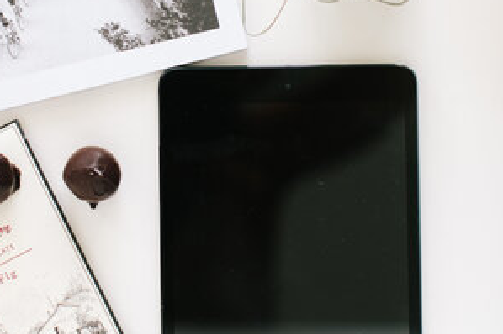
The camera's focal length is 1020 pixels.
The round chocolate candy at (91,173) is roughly 2.9 cm across.
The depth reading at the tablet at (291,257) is 53.5 cm.
